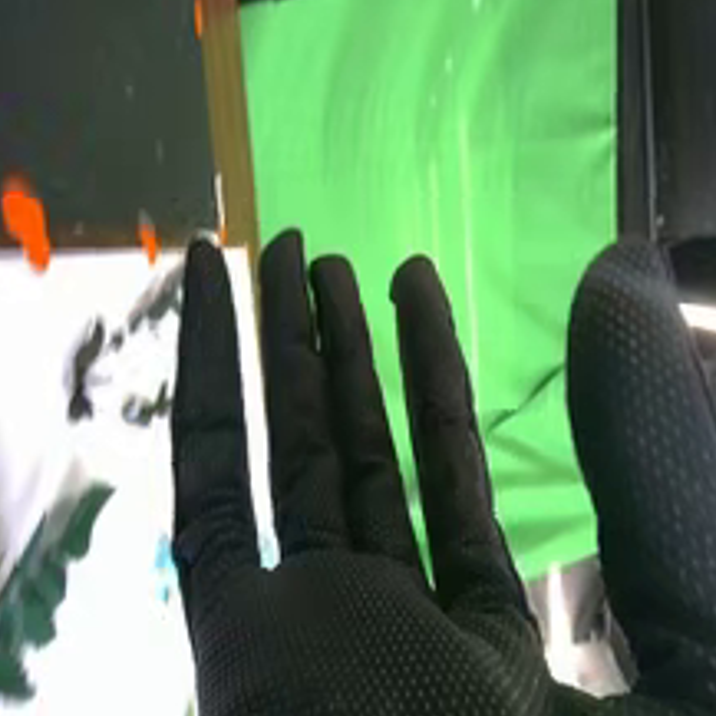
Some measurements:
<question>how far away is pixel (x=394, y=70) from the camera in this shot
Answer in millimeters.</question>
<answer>1103 mm</answer>
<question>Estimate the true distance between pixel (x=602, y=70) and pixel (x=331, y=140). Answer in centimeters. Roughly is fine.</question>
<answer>80 cm</answer>
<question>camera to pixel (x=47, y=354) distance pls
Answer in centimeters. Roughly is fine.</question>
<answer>16 cm</answer>
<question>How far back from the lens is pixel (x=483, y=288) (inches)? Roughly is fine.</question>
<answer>44 in</answer>
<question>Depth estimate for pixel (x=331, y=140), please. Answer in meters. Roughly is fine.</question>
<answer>1.12 m</answer>
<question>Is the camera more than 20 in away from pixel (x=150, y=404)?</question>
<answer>No</answer>
